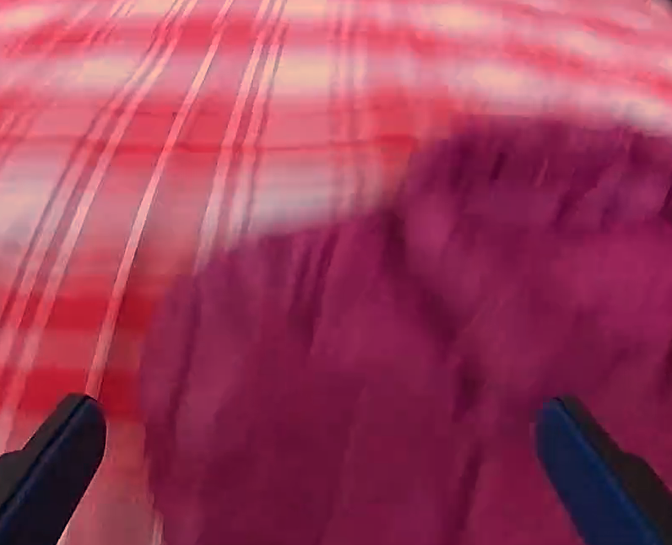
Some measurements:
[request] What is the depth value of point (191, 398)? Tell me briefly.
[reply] 170 millimeters.
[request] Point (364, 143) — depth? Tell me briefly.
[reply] Roughly 316 millimeters.
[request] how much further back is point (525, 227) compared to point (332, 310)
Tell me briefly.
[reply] Point (525, 227) is farther by 54 millimeters.
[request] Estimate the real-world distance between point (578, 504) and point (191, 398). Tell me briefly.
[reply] Best guess: 128 millimeters.
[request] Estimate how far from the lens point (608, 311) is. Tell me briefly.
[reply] Maybe 218 millimeters.
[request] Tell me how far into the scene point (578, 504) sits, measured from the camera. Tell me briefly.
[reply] I'd estimate 84 millimeters.
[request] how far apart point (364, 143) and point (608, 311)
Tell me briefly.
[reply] Just about 177 millimeters.
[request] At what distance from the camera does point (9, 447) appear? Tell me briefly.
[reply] That's 164 millimeters.
